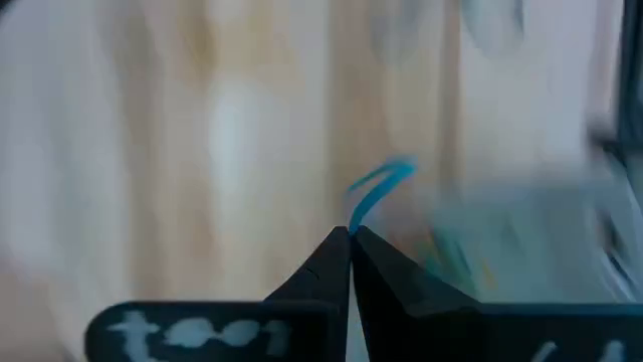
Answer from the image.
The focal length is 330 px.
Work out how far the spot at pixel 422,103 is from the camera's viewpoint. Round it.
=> roughly 10 in
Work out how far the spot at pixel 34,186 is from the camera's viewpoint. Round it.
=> roughly 10 in
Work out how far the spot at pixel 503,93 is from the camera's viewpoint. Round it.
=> roughly 10 in
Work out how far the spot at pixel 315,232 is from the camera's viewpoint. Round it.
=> roughly 11 in
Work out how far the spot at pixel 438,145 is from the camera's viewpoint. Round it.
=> roughly 10 in
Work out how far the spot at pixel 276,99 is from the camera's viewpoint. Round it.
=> roughly 10 in
